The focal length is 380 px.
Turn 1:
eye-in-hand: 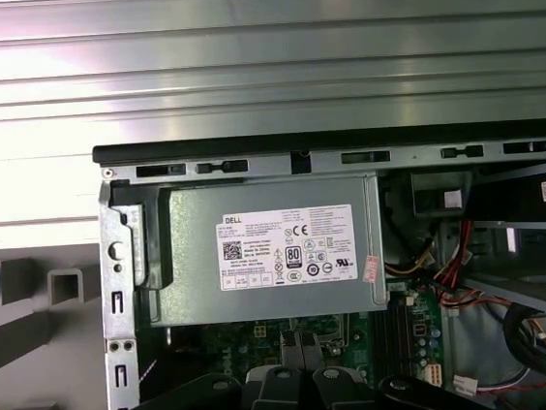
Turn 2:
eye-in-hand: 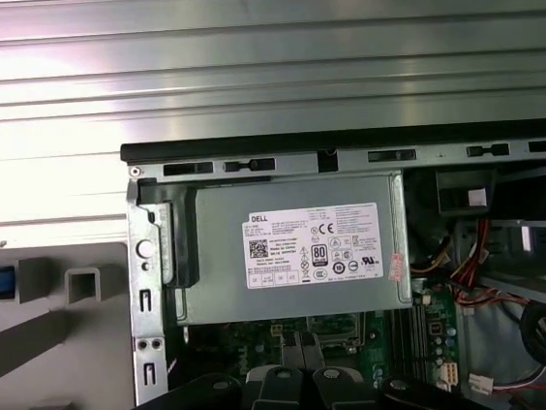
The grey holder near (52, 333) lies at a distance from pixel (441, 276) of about 35 centimeters.
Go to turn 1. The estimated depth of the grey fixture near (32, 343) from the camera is 34 centimeters.
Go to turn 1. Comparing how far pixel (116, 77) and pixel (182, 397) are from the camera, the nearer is pixel (182, 397).
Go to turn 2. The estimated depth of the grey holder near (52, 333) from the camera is 34 centimeters.
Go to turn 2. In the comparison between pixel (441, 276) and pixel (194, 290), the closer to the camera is pixel (194, 290).
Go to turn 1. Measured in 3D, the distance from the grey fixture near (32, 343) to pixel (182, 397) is 31 centimeters.
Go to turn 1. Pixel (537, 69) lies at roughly 39 centimeters from the camera.
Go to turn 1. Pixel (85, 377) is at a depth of 36 centimeters.
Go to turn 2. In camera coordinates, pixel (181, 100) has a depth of 38 centimeters.
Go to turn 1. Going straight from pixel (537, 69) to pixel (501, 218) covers 21 centimeters.
